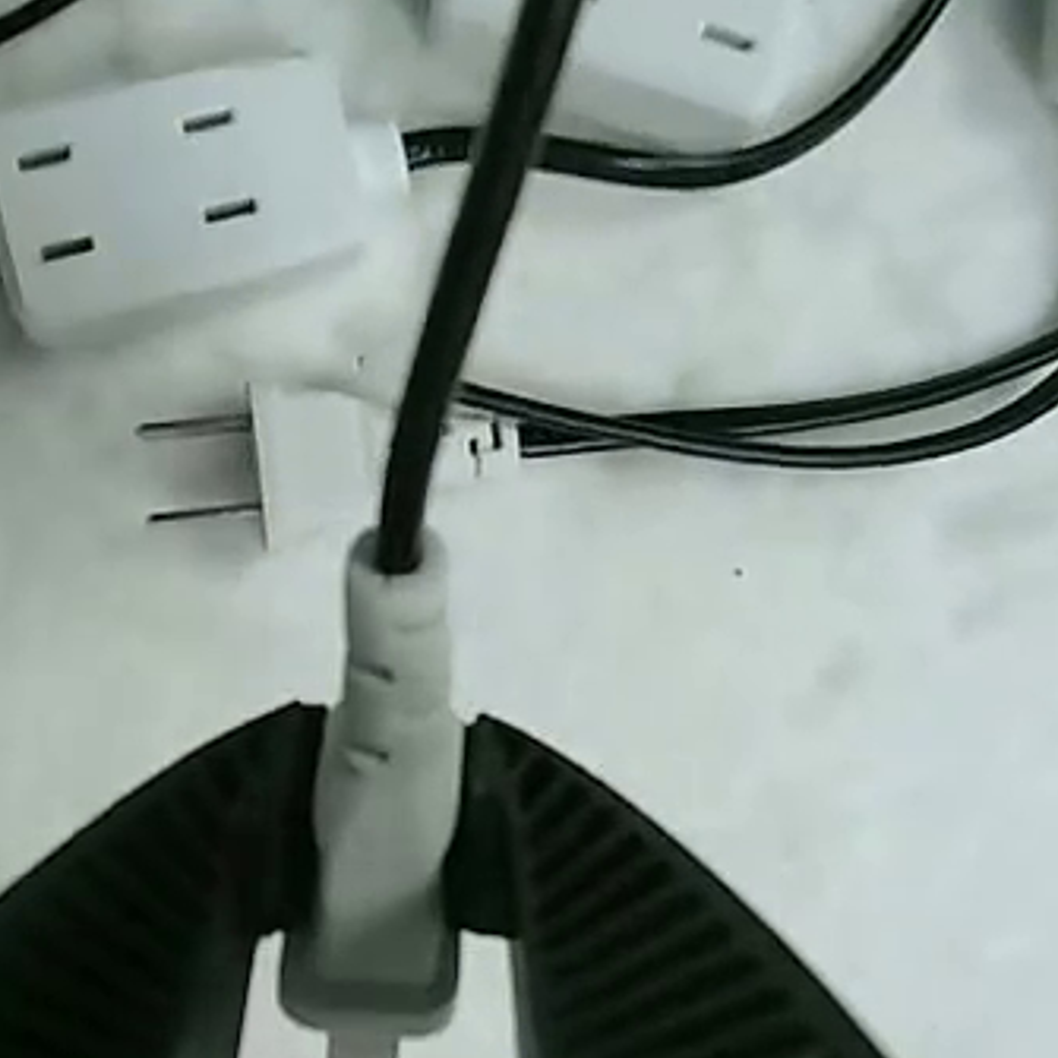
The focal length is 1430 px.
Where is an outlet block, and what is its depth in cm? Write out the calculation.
Position in the image: (175, 187)
Opposite edges: (166, 77), (222, 297)
Size in the image = sqrt((222 - 166)^2 + (297 - 77)^2) = 227 px
True size: about 2.9 cm
Distance = focal length * true size / size in the image = 1430 * 2.9 / 227 = 18.3 cm
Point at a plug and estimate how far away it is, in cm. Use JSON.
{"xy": [367, 923], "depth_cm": 12.4}
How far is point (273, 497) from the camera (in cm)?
19.8
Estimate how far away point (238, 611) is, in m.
0.205
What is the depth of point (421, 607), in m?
0.111
